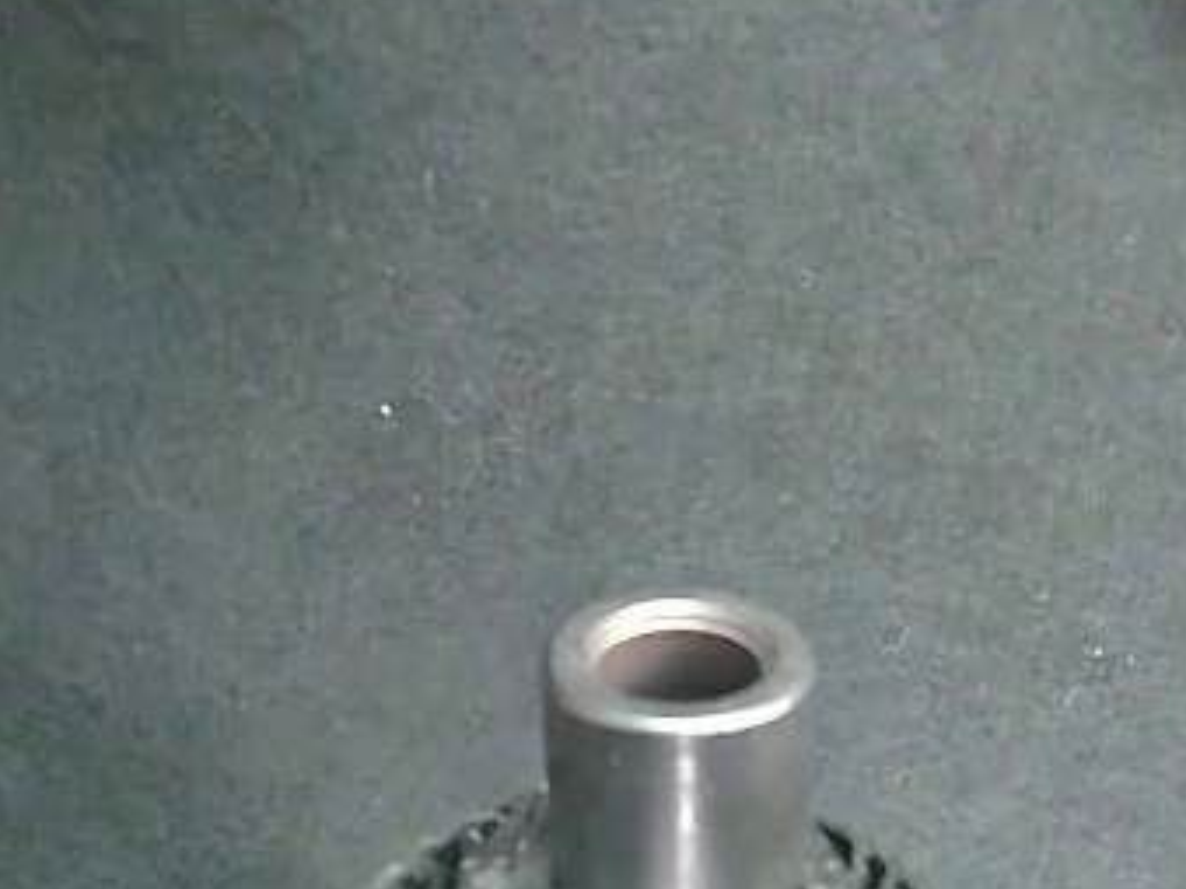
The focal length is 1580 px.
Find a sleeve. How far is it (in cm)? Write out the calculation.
Position in the image: (676, 803)
Edge pixels: (552, 868), (817, 853)
Size in the image = √((817 − 552)² + (868 − 853)²) = 265 px
True size ≈ 2.0 cm
Depth = focal length × true size ÷ size in the image = 1580 × 2.0 ÷ 265 = 11.9 cm
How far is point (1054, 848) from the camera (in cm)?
24.6
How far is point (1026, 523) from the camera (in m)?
0.239
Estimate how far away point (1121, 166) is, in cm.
23.6
